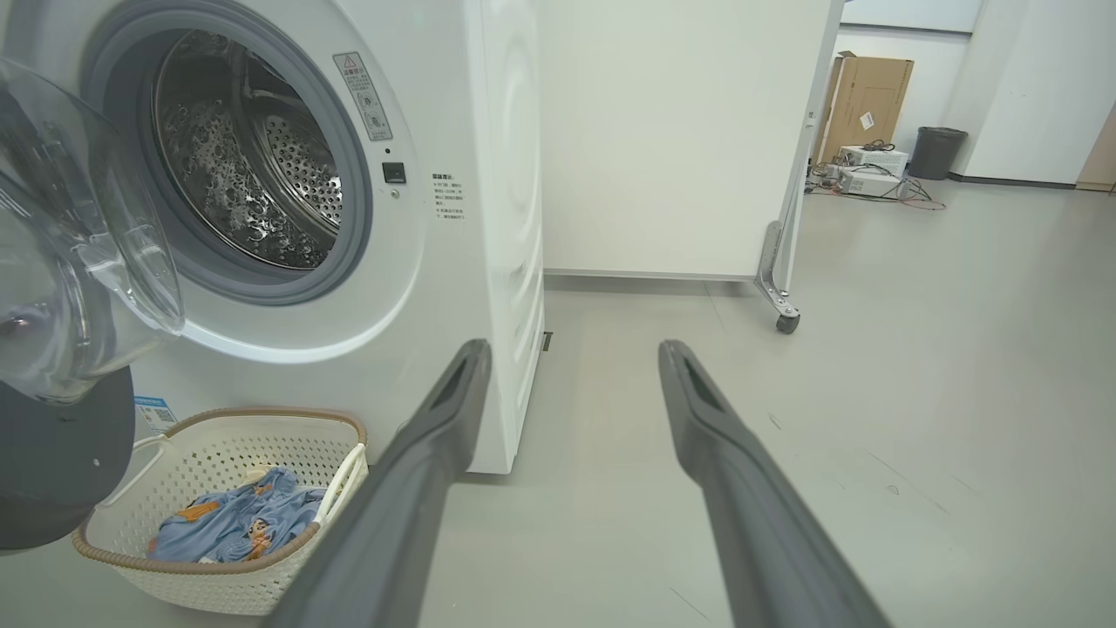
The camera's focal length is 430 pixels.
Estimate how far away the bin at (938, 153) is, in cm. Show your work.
Physical size ~ 23.0 cm
Edges: (914, 147), (954, 158)
Apparent size = sqrt((954 - 914)**2 + (158 - 147)**2) = 41 px
Depth = focal length * physical size / apparent size = 430 * 23.0 / 41 = 241.2 cm
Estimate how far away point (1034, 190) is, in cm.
242.1
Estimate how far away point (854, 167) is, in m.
2.474
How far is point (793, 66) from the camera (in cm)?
90.9
